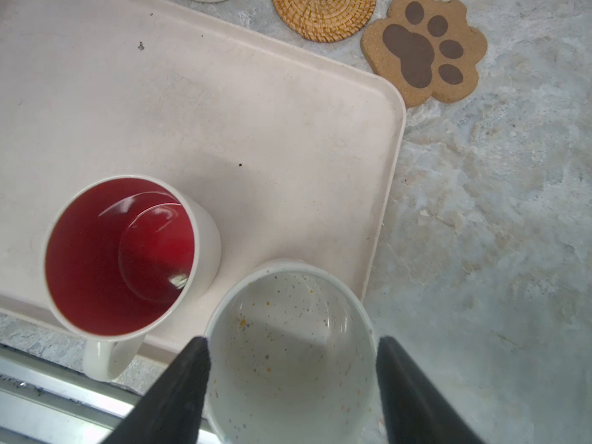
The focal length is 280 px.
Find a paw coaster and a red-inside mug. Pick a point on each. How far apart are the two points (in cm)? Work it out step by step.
Paw coaster: pixel (425, 46), depth: about 28.1 cm
Red-inside mug: pixel (119, 252), depth: about 22.2 cm
Difference across the image: about 32.0 cm
Depth difference = 28.1 - 22.2 = 5.9 cm
Distance = sqrt(difference across the image^2 + depth difference^2) = sqrt(32.0^2 + 5.9^2) = 32.5 cm
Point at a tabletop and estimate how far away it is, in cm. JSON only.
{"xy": [546, 200], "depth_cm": 27.0}
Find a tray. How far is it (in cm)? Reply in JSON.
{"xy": [127, 89], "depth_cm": 25.7}
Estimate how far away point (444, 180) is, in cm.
26.6
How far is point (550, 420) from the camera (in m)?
0.236
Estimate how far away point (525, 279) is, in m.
0.255
